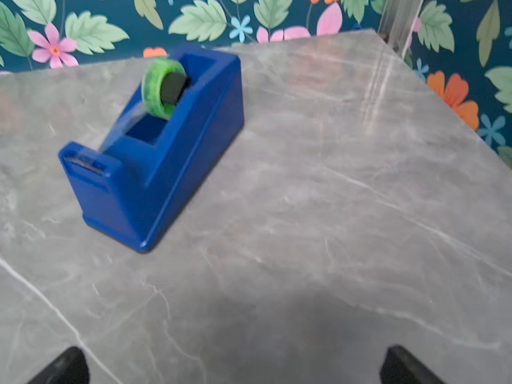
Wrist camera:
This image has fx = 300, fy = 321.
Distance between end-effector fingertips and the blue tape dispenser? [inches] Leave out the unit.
5.4

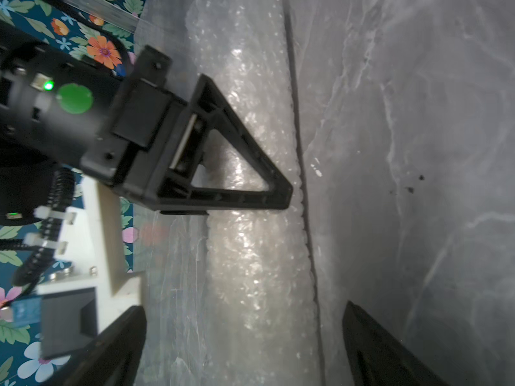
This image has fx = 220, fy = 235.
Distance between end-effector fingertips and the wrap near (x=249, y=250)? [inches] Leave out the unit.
1.8

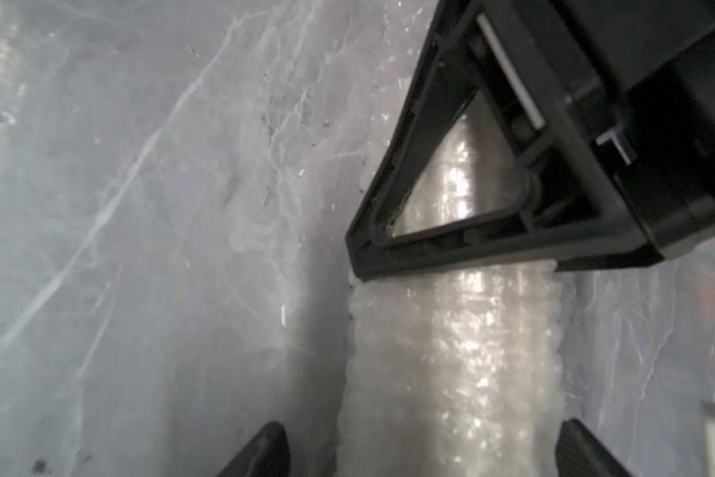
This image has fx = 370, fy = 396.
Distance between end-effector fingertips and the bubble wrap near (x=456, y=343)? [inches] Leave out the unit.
1.0

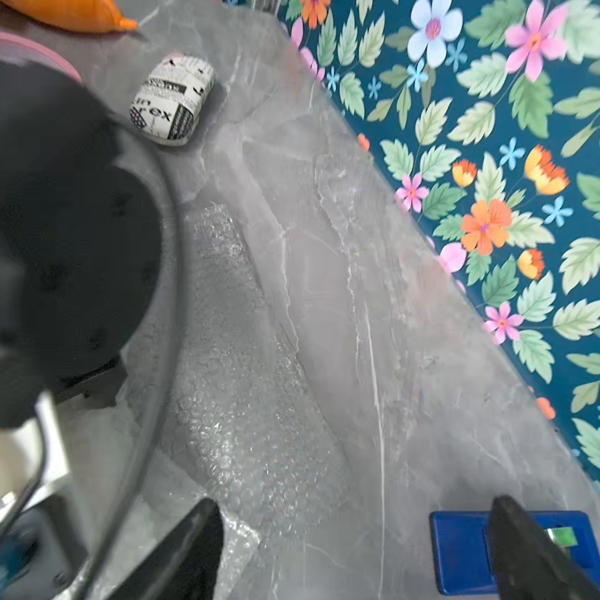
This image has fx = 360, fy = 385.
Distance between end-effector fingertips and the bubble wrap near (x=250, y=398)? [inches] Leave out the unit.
10.0

